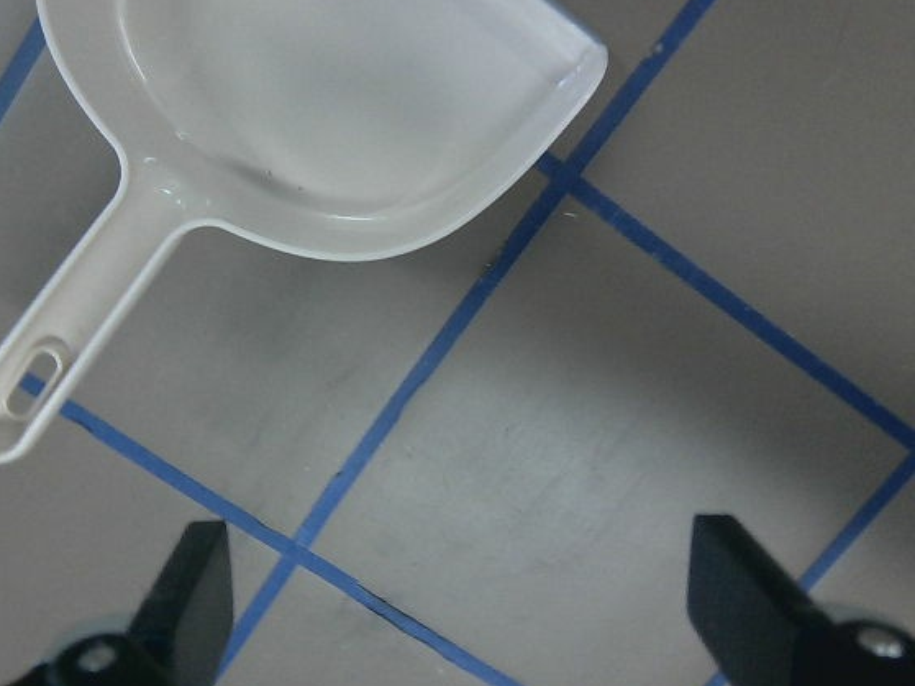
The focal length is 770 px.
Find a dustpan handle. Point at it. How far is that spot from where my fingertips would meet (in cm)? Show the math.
Where the fingertips would meet: at (458, 525), depth ≈ 15.9 cm
Dustpan handle: at (56, 340), depth ≈ 30.3 cm
Forward = object depth − fingertip depth = 30.3 − 15.9 = 14.4 cm
Right of the fingertips ≈ -14.8 cm
Down from the fingertips ≈ -3.8 cm
Distance = √(forward² + right² + down²) = √(14.4² + (-14.8)² + (-3.8)²) = 21.0 cm
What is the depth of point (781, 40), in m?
0.356
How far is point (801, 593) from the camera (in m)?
0.109
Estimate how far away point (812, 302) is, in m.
0.383
